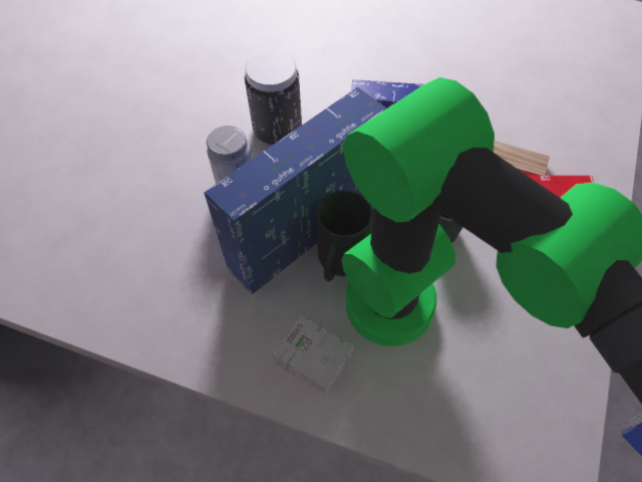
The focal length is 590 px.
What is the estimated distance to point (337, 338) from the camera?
0.789m

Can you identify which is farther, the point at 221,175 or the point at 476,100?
the point at 221,175

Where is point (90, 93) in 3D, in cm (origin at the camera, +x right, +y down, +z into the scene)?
(-41.2, -26.3, 107.1)

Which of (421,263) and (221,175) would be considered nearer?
(421,263)

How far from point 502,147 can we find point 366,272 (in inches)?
16.31

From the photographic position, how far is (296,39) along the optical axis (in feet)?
3.746

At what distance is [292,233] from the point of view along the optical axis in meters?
0.820

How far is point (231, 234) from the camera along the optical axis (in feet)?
2.419

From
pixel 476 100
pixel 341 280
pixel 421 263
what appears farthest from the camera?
pixel 341 280

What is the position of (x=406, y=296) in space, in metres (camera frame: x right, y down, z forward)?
(0.102, 0.066, 0.694)

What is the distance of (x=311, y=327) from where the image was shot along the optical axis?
2.617 feet

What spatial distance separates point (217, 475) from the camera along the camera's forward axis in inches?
56.96

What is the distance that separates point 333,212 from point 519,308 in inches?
11.89

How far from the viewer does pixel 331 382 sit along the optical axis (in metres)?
0.768

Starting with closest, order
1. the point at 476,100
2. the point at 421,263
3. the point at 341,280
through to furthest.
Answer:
the point at 476,100
the point at 421,263
the point at 341,280

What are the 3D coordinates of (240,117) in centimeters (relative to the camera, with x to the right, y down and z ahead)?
(-14.1, -21.5, 103.7)

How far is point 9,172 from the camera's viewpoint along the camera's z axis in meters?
0.980

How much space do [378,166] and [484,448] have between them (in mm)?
423

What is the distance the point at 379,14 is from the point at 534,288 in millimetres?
814

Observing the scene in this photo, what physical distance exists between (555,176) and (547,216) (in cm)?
44.1

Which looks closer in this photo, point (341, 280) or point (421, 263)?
point (421, 263)

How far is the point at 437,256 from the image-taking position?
0.703m

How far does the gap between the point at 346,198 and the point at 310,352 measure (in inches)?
8.65
